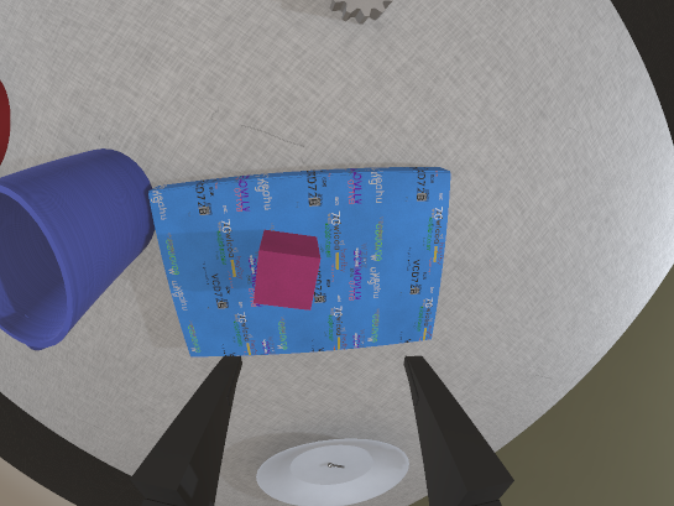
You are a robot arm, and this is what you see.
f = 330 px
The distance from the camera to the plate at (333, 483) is 33.4 cm.
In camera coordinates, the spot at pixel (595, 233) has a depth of 24.1 cm.
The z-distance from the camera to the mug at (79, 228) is 10.8 cm.
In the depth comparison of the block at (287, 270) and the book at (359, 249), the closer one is the block.
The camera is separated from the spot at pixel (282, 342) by 22.2 cm.
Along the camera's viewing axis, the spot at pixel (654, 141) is 21.1 cm out.
